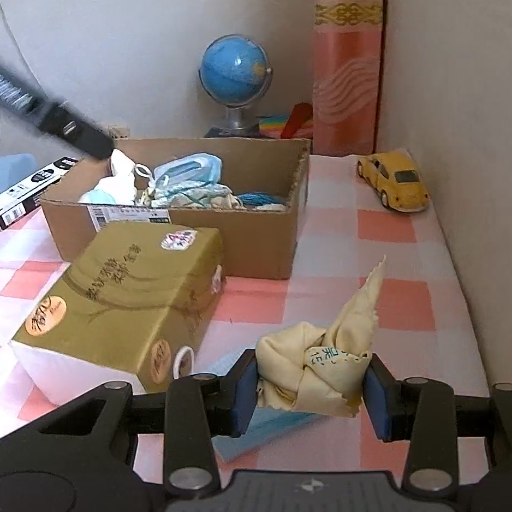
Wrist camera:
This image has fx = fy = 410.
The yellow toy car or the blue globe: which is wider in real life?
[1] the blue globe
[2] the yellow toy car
[1]
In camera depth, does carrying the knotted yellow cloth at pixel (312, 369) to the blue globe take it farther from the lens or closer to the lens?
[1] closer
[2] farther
[2]
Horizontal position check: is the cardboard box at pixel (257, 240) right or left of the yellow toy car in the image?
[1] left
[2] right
[1]
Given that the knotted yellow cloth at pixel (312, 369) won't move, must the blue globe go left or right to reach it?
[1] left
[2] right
[2]
